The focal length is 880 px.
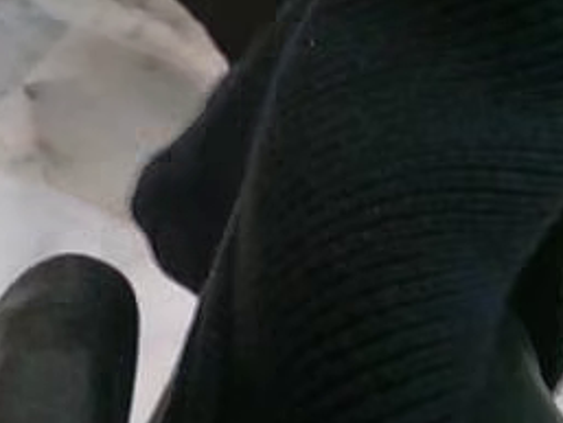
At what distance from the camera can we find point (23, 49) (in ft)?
3.866

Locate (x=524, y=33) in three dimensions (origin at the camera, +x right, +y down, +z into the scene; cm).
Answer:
(1.7, -1.3, 6.8)

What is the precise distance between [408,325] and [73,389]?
0.026 metres

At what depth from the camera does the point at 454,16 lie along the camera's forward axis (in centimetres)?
6.9

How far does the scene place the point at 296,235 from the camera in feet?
0.209

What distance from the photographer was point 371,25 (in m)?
0.070

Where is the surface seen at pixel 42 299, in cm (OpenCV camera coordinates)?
(-2.2, 0.8, 8.0)

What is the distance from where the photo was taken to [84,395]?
65 mm

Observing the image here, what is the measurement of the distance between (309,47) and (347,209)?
1.6 cm

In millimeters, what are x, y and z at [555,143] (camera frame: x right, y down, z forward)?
(20, -5, 69)

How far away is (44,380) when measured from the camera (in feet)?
0.216

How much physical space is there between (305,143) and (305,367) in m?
0.017

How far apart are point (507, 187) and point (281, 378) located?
0.022 meters

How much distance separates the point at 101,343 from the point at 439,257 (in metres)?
0.029

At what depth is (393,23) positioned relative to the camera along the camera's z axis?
0.070 metres

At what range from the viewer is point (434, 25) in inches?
2.71

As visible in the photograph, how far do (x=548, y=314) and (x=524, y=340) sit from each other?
1.3 cm

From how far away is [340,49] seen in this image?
7.0 cm
